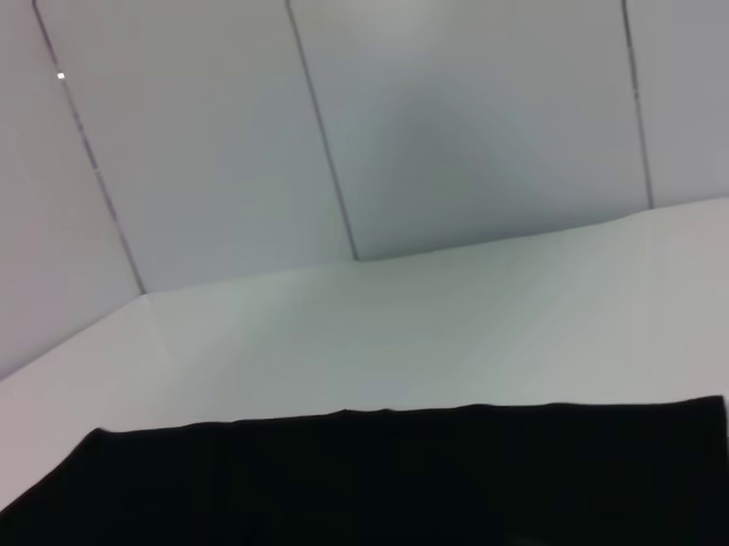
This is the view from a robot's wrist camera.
The camera is separated from the black shirt at <399, 478> by 44 centimeters.
Point <338, 369> appears at a camera distance of 63 centimeters.
Point <347, 61> appears at a camera distance of 87 centimeters.
Of the two, point <357, 452> and point <120, 395>, the farther is point <120, 395>.
Of the two, point <154, 239> and point <616, 214>, the farther is point <154, 239>.
The camera is separated from point <166, 233> by 107 centimeters.
distance from the black shirt at <399, 478> to point <616, 214> is roughly 51 centimeters
Between point <338, 369> and point <347, 61>, the distance is 42 centimeters.
